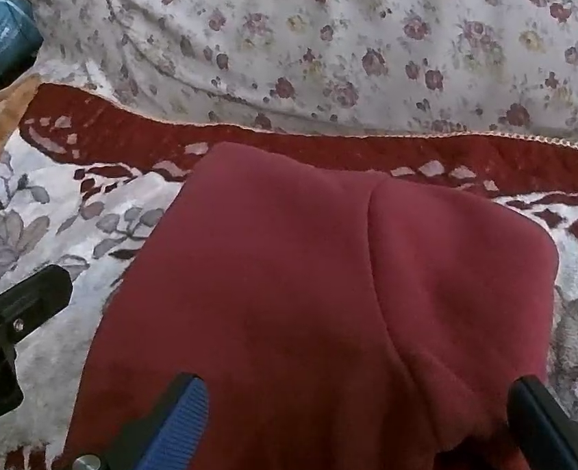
### Checking: how far is the point at (192, 233) from my camera right now?
21 cm

### Can you tell if the point at (249, 259) is more than 40 cm away from the camera? (yes/no)
No

### Who's farther from the camera here, the point at (320, 16) or the point at (142, 349)?
The point at (320, 16)

### How far away from the viewer does the point at (474, 246) sit?
17 cm

### Tell me the distance between the point at (8, 144) and the point at (320, 16).
44 cm

